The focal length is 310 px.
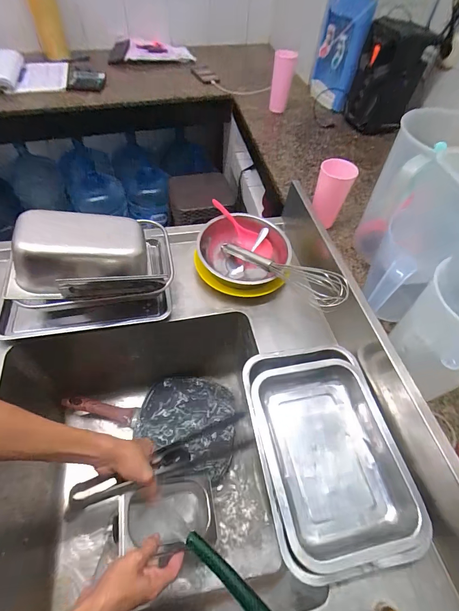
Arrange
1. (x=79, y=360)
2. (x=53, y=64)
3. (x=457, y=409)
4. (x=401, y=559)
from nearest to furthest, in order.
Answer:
(x=401, y=559), (x=457, y=409), (x=79, y=360), (x=53, y=64)

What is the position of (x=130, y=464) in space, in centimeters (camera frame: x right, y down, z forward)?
(-15.3, 24.6, 47.2)

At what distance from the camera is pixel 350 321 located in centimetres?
62.2

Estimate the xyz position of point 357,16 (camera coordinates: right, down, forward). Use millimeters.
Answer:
(430, -972, 1027)

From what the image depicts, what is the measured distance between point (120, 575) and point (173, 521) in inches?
4.75

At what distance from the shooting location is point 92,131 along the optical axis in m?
1.184

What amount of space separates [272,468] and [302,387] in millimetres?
142

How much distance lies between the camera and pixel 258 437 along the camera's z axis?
47.3 cm

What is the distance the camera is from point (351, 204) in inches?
33.59

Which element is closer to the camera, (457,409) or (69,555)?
(457,409)

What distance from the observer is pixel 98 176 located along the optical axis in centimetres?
157.9

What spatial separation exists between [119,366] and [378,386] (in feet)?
1.919

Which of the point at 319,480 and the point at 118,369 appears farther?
the point at 118,369

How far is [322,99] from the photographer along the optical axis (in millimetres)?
1148

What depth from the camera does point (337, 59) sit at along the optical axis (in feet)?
3.944

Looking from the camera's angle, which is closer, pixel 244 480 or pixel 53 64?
pixel 244 480

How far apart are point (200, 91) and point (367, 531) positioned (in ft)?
4.877

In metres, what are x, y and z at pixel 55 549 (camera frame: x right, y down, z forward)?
(-0.355, 0.499, 0.625)

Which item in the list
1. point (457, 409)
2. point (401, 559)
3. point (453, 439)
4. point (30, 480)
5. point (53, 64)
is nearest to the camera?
point (401, 559)

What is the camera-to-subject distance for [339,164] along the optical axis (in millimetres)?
691

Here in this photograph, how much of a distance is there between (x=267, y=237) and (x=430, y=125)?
1.245ft

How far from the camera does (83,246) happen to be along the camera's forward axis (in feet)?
1.769

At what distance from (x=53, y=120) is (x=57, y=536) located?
128.7 centimetres
